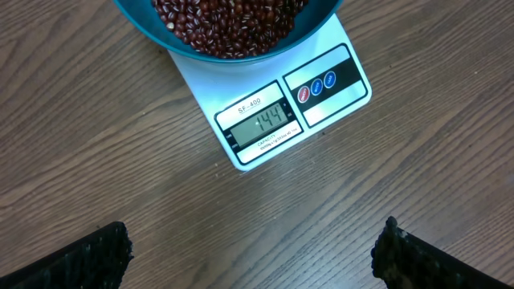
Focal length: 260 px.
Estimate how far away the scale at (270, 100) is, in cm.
24.2
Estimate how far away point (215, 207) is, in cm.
26.0
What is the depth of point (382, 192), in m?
0.269
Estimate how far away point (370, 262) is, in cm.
26.9
